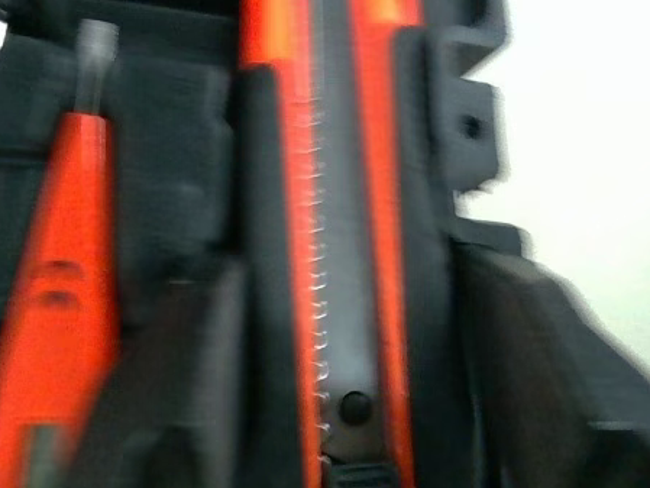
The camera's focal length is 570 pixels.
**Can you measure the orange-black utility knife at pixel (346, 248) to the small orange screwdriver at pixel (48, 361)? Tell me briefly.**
Roughly 1.9 inches in a straight line.

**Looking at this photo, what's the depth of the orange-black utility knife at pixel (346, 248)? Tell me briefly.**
Looks like 3.8 inches.

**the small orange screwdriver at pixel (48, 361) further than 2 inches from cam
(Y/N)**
Y

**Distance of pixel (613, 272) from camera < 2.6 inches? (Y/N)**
N

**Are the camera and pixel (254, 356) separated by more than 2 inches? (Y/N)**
Y

